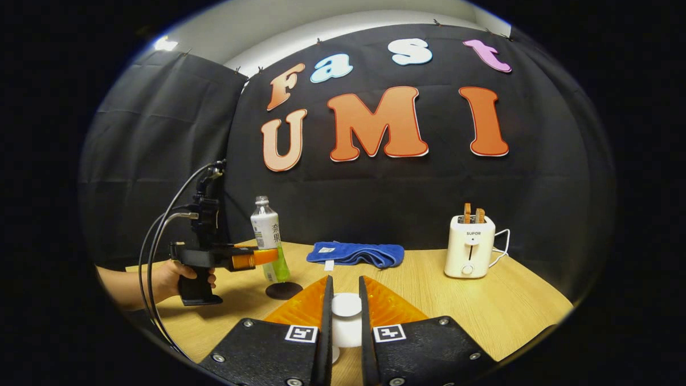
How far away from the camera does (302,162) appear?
2.415 ft

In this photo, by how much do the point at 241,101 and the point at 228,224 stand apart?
37.22 inches

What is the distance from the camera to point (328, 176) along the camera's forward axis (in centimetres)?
69.3

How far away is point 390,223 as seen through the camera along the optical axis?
61.4cm

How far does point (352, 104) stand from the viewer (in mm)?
632

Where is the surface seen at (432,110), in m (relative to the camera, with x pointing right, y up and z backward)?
(0.299, 0.314, -0.501)

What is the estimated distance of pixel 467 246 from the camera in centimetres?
32.1

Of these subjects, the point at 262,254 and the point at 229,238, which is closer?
the point at 262,254

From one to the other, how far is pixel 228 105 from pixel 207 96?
0.703 ft

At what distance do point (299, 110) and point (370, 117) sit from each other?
33.4 cm

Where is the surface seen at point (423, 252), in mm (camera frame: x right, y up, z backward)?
(280, -236, -564)

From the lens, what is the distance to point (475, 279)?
30.6 cm

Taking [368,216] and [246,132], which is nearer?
[368,216]

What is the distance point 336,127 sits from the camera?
666 millimetres

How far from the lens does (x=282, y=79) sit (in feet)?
2.68

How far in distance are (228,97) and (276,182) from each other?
958 mm

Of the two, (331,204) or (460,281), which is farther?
(331,204)

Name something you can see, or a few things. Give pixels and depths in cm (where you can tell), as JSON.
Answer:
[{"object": "cream toaster", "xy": [470, 245], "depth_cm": 31.7}, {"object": "coaster", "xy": [284, 291], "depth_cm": 37.3}, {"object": "wooden table", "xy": [507, 307]}, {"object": "folded blue cloth", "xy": [356, 253], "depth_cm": 54.0}, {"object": "white teacup lid", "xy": [346, 304], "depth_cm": 10.6}]
